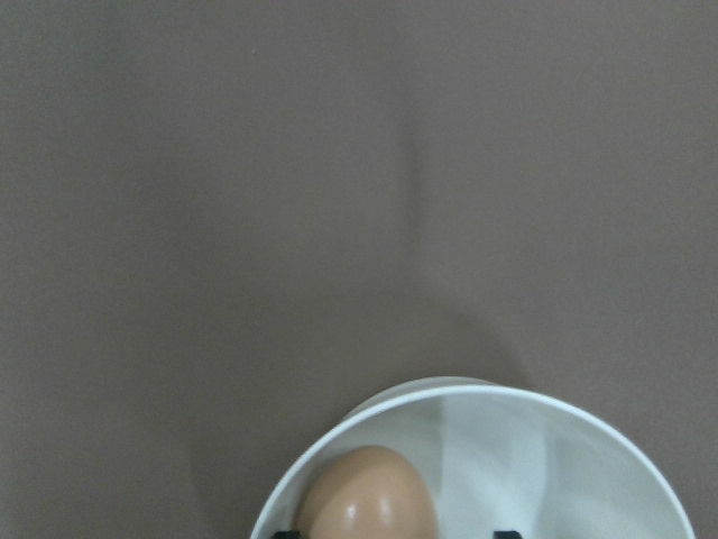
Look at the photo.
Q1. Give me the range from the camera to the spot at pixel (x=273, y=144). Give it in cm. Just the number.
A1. 17.1

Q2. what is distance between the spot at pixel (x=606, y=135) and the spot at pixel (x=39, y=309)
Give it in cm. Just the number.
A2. 19.7

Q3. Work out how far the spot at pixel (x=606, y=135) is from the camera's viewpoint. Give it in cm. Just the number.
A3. 16.8

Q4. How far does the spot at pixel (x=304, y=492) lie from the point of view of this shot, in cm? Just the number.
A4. 16.1

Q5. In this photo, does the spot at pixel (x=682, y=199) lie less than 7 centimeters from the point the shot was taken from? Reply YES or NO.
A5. NO

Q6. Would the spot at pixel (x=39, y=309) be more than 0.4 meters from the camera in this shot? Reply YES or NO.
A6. NO

